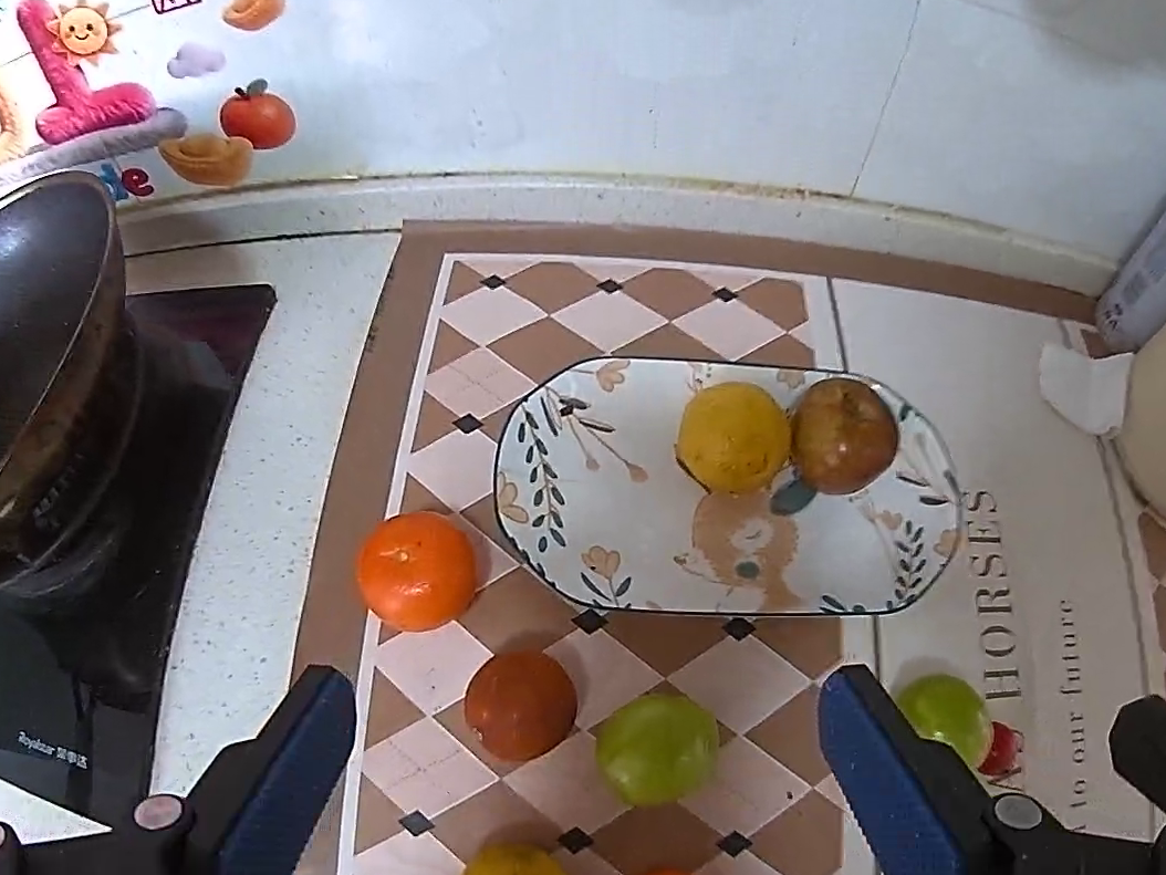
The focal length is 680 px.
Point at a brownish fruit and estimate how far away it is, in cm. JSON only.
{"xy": [845, 435], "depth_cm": 35.0}
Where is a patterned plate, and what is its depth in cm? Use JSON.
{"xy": [593, 499], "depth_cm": 39.1}
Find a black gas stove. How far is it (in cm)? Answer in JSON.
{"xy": [40, 679], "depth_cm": 33.4}
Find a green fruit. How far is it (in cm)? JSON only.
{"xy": [655, 745], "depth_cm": 29.4}
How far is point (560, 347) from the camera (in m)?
0.447
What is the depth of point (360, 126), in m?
0.421
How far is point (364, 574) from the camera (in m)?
0.335
